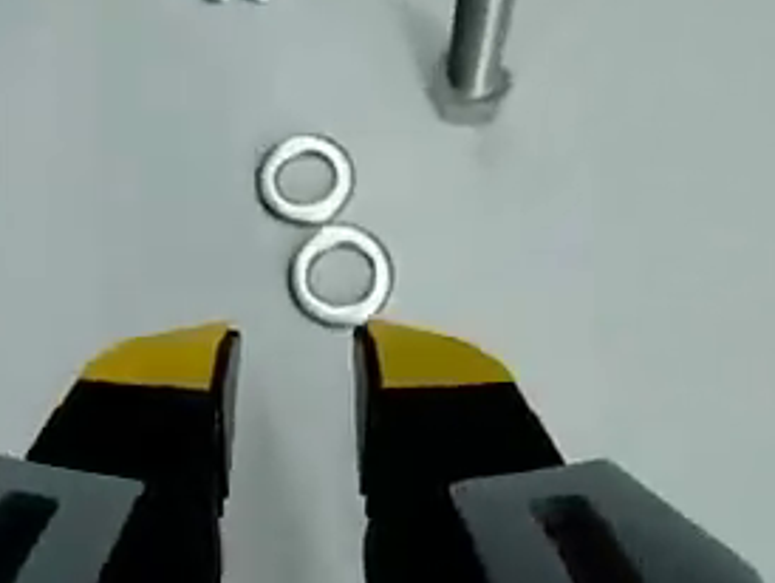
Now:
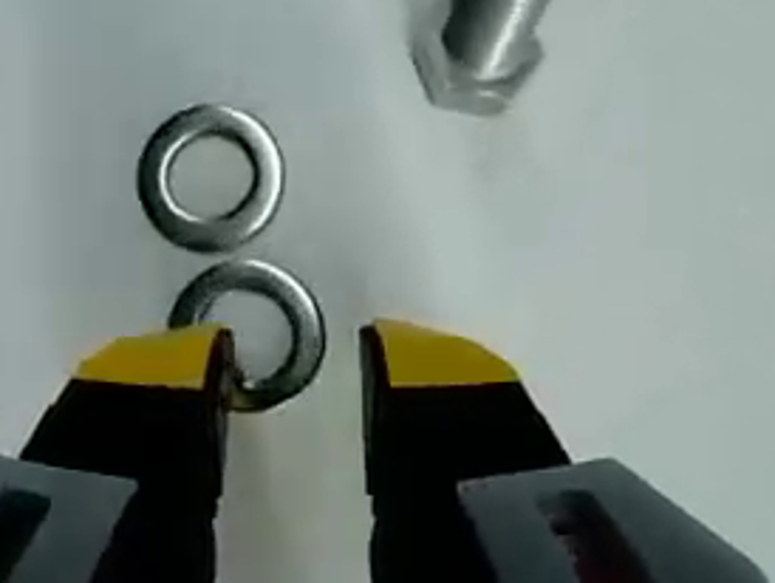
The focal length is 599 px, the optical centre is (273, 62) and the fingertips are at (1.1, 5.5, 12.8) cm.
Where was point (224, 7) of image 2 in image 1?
[298, 75]
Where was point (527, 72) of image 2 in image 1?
[506, 89]
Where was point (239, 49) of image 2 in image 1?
[312, 101]
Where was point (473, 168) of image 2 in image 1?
[468, 166]
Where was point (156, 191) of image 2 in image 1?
[268, 192]
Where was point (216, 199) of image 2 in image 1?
[312, 193]
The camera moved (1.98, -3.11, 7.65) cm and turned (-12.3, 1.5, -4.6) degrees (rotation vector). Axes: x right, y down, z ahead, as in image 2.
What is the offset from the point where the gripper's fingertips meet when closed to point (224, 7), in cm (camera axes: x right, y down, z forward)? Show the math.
In image 1: (298, 75)
Lens distortion: small
Without the rotation = (298, 75) rotated by (12.3, -1.5, 4.6) degrees = (287, -53)
Parallax in x = 287 − 224 = 63 px
Pixels from centre = 287 − 273 = 14 px
Depth = (focal length × move right − pixels from centre × move ahead) / parallax = (599 × 1.98 − 14 × 7.65) / 63 = (1186.02 − 107.1) / 63 = 1078.92 / 63 = 17.1 cm
Right of the camera = (x − centre x) × depth / focal length = (224 − 273) × 17.1 / 599 = -1.4 cm
Down from the camera = (y − centre y) × depth / focal length = (7 − 62) × 17.1 / 599 = -1.6 cm
From the fingertips = (right, down, depth) − fingertips = (-1.4, -1.6, 17.1) − (1.1, 5.5, 12.8) = (-2.5, -7.1, 4.3) cm
Between the fingers? no
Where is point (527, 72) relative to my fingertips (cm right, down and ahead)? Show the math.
In image 1: (506, 89)
Lens distortion: large, but it mostly cancels out here
Without the rotation = (506, 89) rotated by (12.3, -1.5, 4.6) degrees = (493, -22)
Parallax in y = -22 − 72 = -94 px
Pixels from centre = -22 − 62 = -84 px
Depth = (focal length × move down − pixels from centre × move ahead) / parallax = (599 × (-3.11) − (-84) × 7.65) / (-94) = (-1862.89 − (-642.6)) / (-94) = -1220.29 / (-94) = 13.0 cm
Right of the camera ≈ 5.9 cm
Down from the camera ≈ 0.2 cm
From the fingertips = (right, down, depth) − fingertips = (5.9, 0.2, 13.0) − (1.1, 5.5, 12.8) = (4.8, -5.3, 0.2) cm
Between the fingers? no
